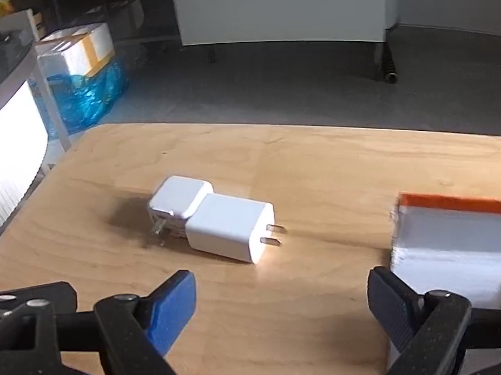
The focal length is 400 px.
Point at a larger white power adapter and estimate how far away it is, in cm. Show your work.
Location: (229, 226)
Opposite edges: (188, 219), (271, 235)
Apparent span = sqrt((271 - 188)^2 + (235 - 219)^2) = 85 px
Actual span ≈ 5.7 cm
Distance = focal length * actual span / apparent span = 400 * 5.7 / 85 = 26.8 cm
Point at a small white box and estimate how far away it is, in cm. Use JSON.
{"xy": [72, 50], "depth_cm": 103.1}
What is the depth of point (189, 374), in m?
0.206
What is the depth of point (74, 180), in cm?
35.0
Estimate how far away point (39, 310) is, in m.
0.075
